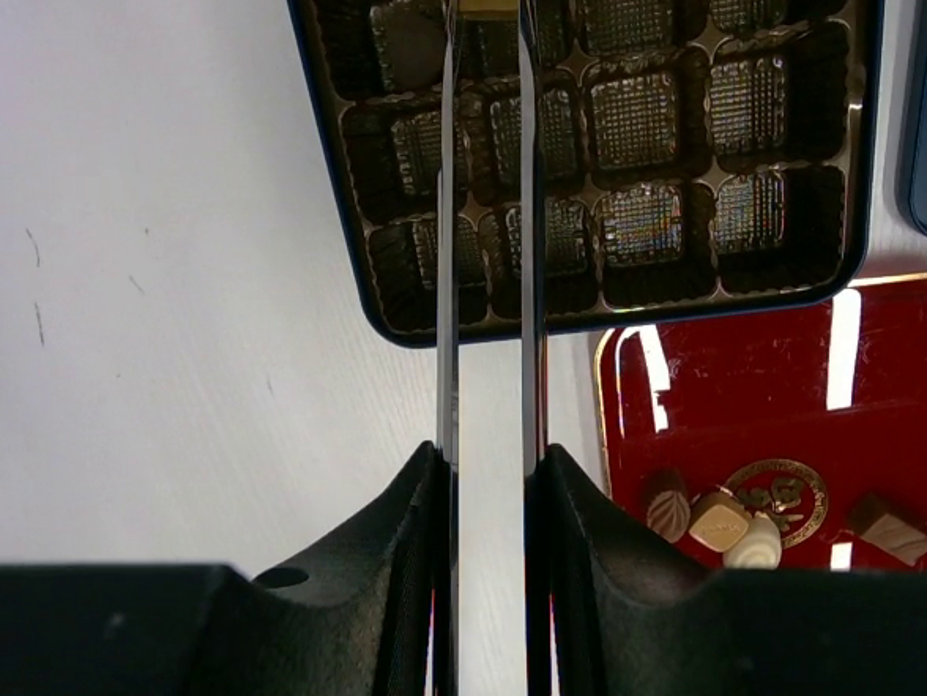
Sliding the red tray at (x=845, y=398) straight sideways out of the frame, which way is the longer trip, left or right?
Left
In a horizontally flipped, selfie-style version of this photo, is the red tray at (x=845, y=398) on the left or right?
Left
If the camera panned right, would the chocolate at (x=877, y=521)'s distance from the centre of the view grow?
No
